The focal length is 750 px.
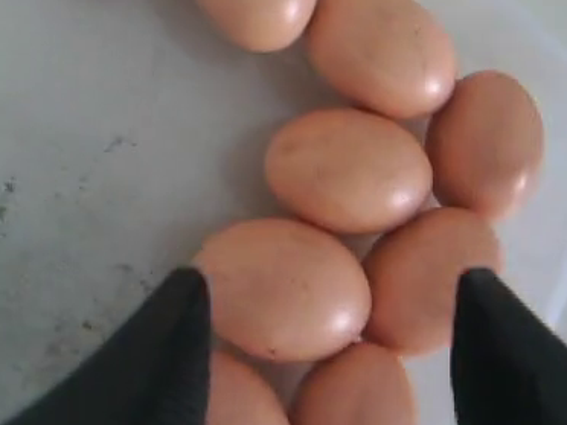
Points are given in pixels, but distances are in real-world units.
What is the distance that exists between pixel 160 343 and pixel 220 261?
13.8 centimetres

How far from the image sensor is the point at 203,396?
100 millimetres

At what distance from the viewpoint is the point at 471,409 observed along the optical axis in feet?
0.334

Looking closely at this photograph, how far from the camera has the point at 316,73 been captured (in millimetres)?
274

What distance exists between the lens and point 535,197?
0.315 metres

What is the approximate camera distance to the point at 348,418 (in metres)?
0.238

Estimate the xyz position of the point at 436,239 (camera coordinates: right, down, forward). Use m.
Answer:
(0.051, 0.009, 0.251)

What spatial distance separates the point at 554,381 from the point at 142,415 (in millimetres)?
45

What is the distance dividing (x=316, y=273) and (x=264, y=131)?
61 mm

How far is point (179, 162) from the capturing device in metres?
0.255

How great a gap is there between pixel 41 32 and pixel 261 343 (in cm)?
11.8

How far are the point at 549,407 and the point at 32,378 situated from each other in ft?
0.623

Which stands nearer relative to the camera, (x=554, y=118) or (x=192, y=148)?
(x=192, y=148)

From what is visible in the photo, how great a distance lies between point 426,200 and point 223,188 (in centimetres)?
6.9

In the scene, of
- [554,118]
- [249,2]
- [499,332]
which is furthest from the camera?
[554,118]

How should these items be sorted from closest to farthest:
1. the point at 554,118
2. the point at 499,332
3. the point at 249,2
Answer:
1. the point at 499,332
2. the point at 249,2
3. the point at 554,118

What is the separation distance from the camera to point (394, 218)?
0.247 meters

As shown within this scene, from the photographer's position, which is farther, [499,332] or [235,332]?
[235,332]

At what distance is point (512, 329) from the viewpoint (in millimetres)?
97

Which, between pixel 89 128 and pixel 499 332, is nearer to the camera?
pixel 499 332

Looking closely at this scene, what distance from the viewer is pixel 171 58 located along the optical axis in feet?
0.836

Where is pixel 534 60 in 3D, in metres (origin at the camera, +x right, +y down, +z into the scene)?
(0.110, -0.066, 0.318)

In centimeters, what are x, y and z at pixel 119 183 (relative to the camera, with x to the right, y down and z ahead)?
(-5.2, -1.0, 24.8)
